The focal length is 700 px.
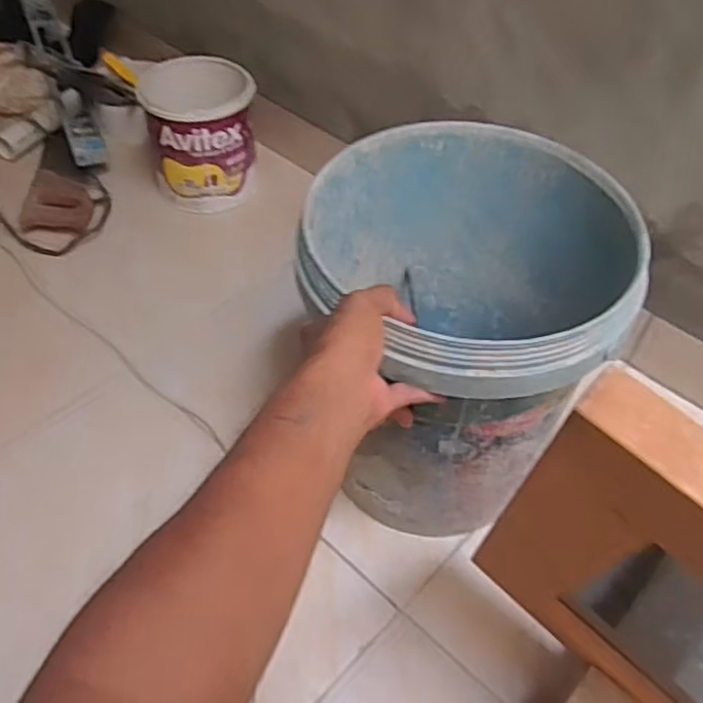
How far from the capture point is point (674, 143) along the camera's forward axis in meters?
0.80

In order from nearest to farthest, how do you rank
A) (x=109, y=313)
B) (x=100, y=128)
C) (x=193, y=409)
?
(x=193, y=409) < (x=109, y=313) < (x=100, y=128)

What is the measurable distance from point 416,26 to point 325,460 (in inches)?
29.60

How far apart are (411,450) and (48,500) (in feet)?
1.45

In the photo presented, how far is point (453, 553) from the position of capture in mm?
797

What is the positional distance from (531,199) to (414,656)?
1.629ft

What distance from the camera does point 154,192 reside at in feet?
3.97

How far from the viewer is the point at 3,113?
1.32m

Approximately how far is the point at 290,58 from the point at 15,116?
1.816ft

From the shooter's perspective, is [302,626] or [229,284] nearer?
[302,626]

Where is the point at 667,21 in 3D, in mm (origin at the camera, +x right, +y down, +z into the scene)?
(334, -349, 740)

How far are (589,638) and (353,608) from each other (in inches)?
10.25

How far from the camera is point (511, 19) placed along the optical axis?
0.87 m

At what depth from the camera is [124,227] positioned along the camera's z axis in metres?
1.16

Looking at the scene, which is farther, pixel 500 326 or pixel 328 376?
pixel 500 326

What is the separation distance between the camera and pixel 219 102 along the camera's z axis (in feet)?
3.62

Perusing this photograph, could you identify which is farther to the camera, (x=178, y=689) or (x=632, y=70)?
(x=632, y=70)

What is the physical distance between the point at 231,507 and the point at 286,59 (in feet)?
3.29

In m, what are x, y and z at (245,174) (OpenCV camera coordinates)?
(-0.180, -0.301, 1.188)

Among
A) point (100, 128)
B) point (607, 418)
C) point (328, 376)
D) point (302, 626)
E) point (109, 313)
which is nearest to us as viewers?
point (607, 418)

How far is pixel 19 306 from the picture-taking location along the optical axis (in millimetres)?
1048

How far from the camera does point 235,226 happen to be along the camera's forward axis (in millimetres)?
1159

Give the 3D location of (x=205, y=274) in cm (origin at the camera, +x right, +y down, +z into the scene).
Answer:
(-22.8, -11.9, 109.1)
